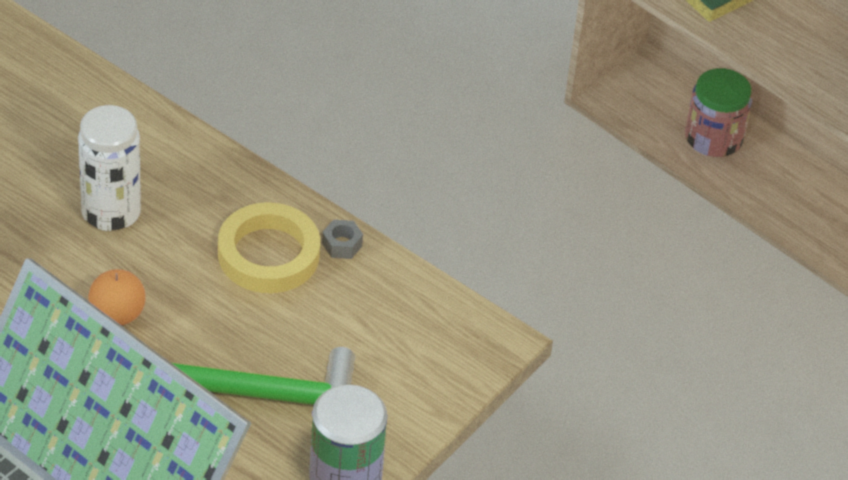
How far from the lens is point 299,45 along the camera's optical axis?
4261 millimetres

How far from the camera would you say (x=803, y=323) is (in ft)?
12.981

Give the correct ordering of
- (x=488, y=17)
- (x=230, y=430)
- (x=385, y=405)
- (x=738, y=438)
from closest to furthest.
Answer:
(x=230, y=430), (x=385, y=405), (x=738, y=438), (x=488, y=17)

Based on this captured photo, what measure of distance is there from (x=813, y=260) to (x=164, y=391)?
4.962 feet

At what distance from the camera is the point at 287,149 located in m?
4.116

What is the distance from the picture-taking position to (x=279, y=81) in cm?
420.7

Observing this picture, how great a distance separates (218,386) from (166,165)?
33.4 cm

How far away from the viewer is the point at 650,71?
4255 mm

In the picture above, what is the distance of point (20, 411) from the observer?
2.841 m

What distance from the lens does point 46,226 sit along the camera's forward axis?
10.085 feet

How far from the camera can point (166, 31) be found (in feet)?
13.984

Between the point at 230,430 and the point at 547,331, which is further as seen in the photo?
the point at 547,331

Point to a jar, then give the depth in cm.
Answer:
(109, 168), 299.4 cm

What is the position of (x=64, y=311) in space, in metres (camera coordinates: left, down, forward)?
(0.357, 0.071, 2.803)

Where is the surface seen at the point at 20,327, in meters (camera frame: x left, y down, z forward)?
(0.405, 0.088, 2.833)

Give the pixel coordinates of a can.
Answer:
[348,435]

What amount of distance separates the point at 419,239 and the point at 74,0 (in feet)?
2.288

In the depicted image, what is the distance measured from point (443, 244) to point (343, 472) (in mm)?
1233

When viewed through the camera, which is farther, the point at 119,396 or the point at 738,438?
the point at 738,438
